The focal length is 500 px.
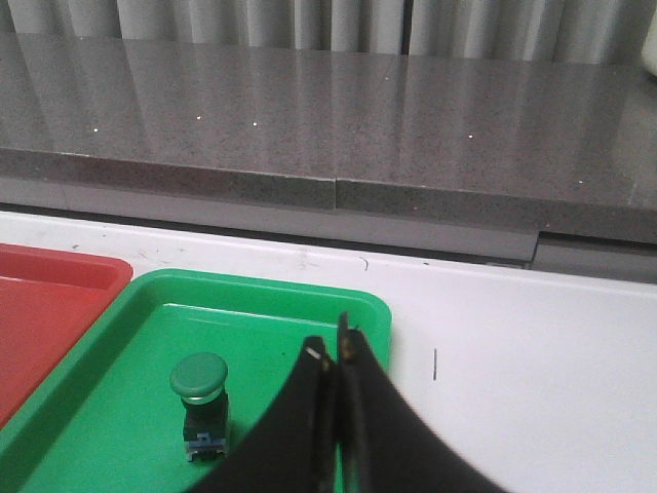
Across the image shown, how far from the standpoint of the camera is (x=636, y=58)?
3.405 feet

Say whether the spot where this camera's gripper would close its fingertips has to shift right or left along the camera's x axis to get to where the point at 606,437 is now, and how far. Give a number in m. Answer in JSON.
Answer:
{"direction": "right", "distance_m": 0.214}

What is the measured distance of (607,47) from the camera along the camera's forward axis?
103.8 centimetres

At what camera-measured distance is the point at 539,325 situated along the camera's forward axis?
0.500 metres

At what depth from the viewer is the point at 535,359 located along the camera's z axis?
0.460 meters

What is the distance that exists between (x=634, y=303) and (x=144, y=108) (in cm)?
68.7

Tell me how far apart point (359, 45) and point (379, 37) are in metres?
0.044

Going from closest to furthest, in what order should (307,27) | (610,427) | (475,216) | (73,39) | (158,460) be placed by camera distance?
1. (158,460)
2. (610,427)
3. (475,216)
4. (307,27)
5. (73,39)

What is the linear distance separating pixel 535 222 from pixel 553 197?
0.102 ft

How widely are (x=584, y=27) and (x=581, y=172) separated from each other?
0.622 metres

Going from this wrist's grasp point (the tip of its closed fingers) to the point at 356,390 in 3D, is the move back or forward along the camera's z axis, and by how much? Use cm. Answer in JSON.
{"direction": "back", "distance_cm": 2.9}

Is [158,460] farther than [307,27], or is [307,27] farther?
[307,27]

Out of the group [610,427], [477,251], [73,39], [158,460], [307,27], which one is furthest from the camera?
[73,39]

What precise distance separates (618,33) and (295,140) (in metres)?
0.779

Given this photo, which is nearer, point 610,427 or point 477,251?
point 610,427

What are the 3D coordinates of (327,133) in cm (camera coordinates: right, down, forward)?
(0.4, -13.7, 68.1)

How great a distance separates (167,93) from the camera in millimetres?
820

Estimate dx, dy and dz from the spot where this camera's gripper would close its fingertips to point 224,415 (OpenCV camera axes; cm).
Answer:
(-7.5, 9.6, 24.4)

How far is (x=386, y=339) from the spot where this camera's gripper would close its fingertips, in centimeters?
33.7

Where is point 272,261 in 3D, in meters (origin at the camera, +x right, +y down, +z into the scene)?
(-0.062, 0.031, 0.594)

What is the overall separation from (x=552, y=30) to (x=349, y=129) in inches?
24.09

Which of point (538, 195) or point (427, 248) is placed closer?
point (538, 195)

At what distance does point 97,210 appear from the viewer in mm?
668

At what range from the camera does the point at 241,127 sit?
0.695 meters

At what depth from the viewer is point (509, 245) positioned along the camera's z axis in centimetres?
57.6

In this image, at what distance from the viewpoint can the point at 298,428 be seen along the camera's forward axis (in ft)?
0.249

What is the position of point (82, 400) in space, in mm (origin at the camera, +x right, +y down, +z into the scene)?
(-194, 132, 409)
